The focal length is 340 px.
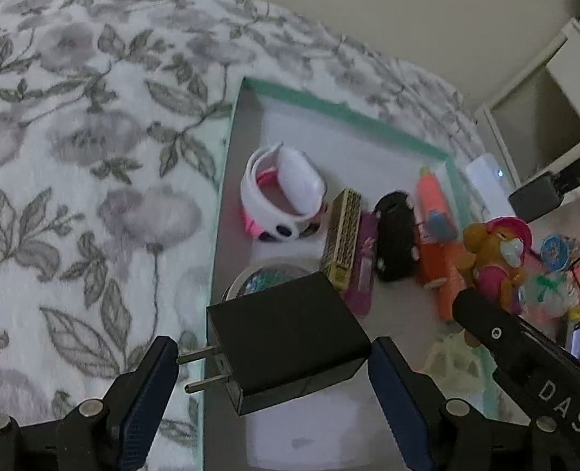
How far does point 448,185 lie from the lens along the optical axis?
1.052 feet

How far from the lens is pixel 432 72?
49.1cm

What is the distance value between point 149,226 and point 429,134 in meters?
0.345

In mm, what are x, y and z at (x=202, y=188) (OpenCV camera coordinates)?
(-60, -33, 224)

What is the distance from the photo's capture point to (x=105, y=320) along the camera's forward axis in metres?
0.163

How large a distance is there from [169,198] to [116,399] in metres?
0.161

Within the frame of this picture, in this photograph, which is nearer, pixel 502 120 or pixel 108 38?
pixel 108 38

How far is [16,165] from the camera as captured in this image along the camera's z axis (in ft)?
0.568

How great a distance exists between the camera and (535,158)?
2.132 ft

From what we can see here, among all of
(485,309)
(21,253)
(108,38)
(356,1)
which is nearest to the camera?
(485,309)

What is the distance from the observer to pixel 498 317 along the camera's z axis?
125 mm

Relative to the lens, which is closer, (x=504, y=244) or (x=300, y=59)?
(x=504, y=244)

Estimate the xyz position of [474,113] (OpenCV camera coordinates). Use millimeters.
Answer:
(368, -246, 559)

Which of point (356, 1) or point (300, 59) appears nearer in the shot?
point (300, 59)

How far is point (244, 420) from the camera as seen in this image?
168 mm

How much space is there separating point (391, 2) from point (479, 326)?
467 millimetres

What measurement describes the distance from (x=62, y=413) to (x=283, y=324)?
0.137m

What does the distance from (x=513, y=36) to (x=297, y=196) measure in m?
0.528

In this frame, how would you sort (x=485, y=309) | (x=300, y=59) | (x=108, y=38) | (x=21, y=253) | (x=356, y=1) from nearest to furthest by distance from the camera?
(x=485, y=309)
(x=21, y=253)
(x=108, y=38)
(x=300, y=59)
(x=356, y=1)

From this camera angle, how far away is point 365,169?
0.295 m

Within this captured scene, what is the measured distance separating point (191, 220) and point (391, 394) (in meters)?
0.165

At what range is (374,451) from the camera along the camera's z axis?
0.616ft

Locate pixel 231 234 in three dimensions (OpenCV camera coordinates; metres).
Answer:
(-0.038, -0.001, 0.215)
